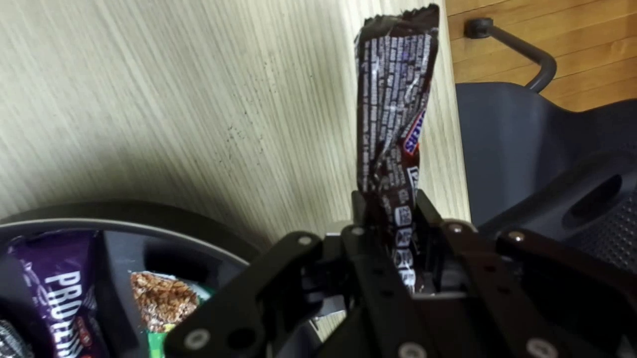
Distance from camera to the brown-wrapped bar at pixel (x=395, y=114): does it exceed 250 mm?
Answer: Nope.
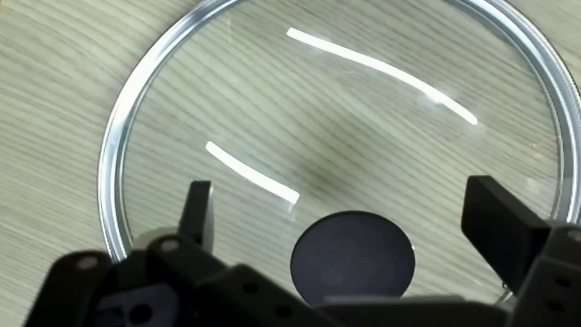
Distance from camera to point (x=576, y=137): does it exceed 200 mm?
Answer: Yep.
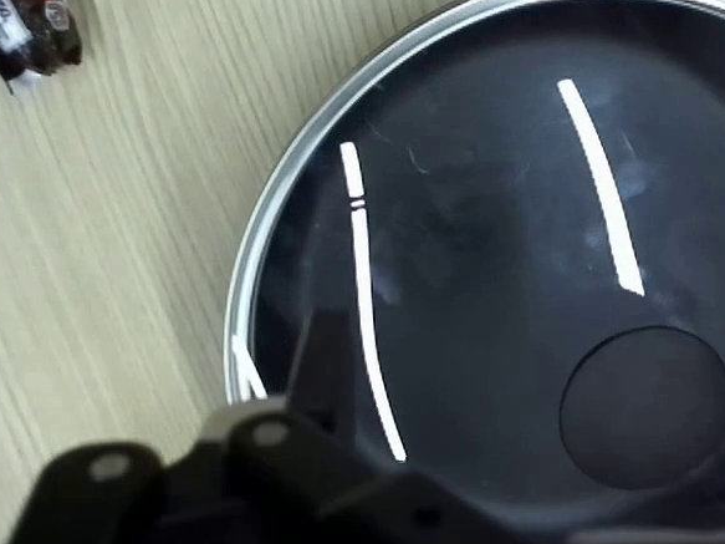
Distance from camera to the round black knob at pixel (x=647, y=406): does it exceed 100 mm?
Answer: Yep.
